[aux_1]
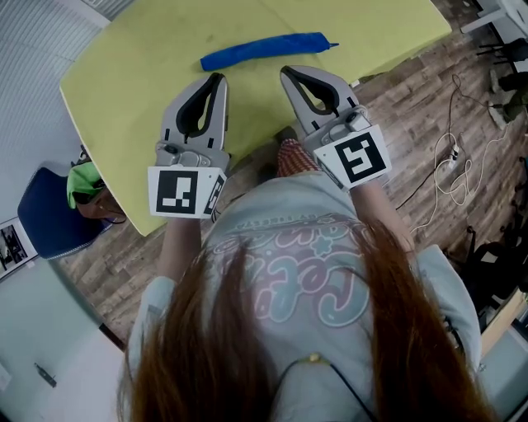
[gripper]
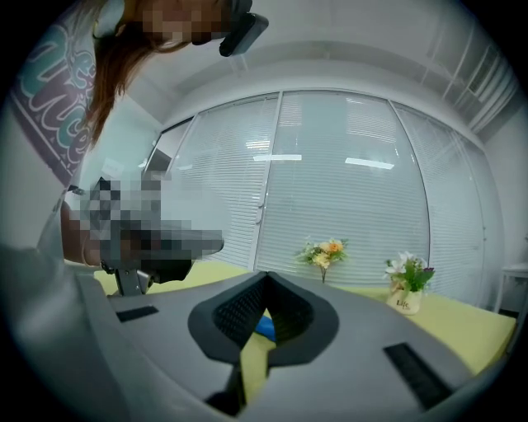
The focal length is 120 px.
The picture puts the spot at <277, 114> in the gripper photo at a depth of 88.5 cm.
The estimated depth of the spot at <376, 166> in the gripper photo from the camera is 59.6 cm.
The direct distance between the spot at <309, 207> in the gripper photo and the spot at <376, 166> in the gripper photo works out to 50.5 cm.
